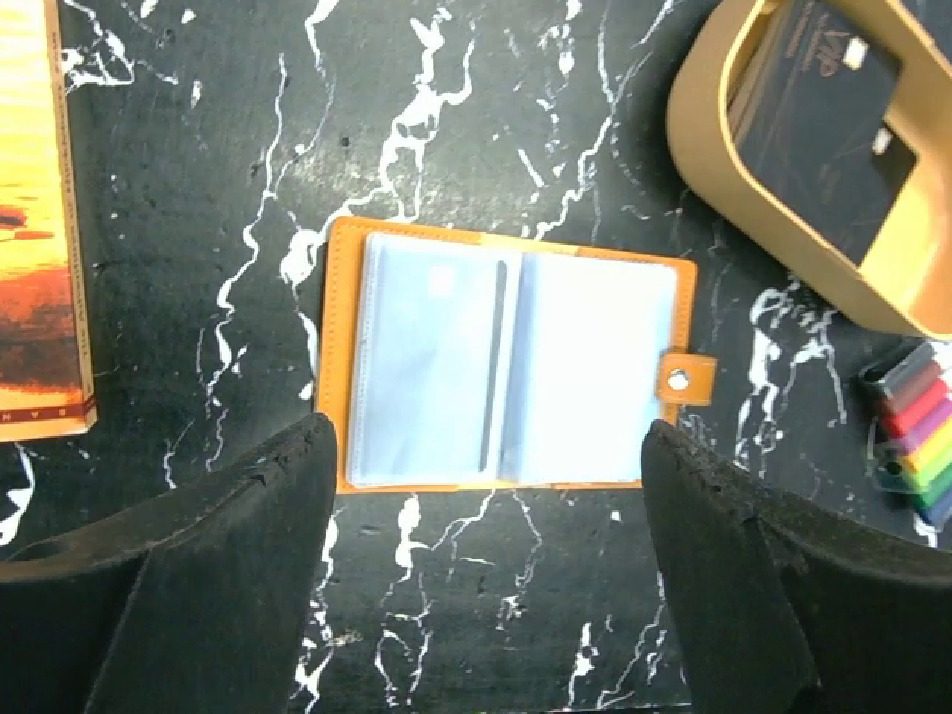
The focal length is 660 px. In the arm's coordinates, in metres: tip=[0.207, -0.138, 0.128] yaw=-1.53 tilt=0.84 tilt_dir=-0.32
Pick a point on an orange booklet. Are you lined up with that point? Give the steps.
Orange booklet: at (506, 360)
Where the gripper would land if lowered vertically: (387, 374)
Error right in the picture ≈ 0.048 m
Error up in the picture ≈ 0.003 m
Picture right, in the arm's axes = (cos(yaw), sin(yaw)) = (cos(-1.53), sin(-1.53)) = (0.041, -0.999)
Picture up, in the arm's axes = (-sin(yaw), cos(yaw)) = (0.999, 0.041)
Move = error right * picture right + error up * picture up = 0.048 * (0.041, -0.999) + 0.003 * (0.999, 0.041) = (0.005, -0.048) m
Goal = tip + move = (0.207, -0.138) + (0.005, -0.048) = (0.212, -0.186) m
Distance to move = sqrt(0.005^2 + (-0.048)^2) = 0.048 m
Lined up (within 0.02 m)? 0.048 >= 0.02, so no
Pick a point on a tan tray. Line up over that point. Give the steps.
Tan tray: at (922, 284)
Where the gripper would land if lowered vertically: (387, 374)
Error right in the picture ≈ 0.280 m
Error up in the picture ≈ 0.036 m
Picture right, in the arm's axes = (cos(yaw), sin(yaw)) = (cos(-1.53), sin(-1.53)) = (0.041, -0.999)
Picture up, in the arm's axes = (-sin(yaw), cos(yaw)) = (0.999, 0.041)
Move = error right * picture right + error up * picture up = 0.280 * (0.041, -0.999) + 0.036 * (0.999, 0.041) = (0.047, -0.278) m
Goal = tip + move = (0.207, -0.138) + (0.047, -0.278) = (0.254, -0.416) m
Distance to move = sqrt(0.047^2 + (-0.278)^2) = 0.282 m
Lined up to begin with (within 0.02 m)? 0.282 >= 0.02, so no
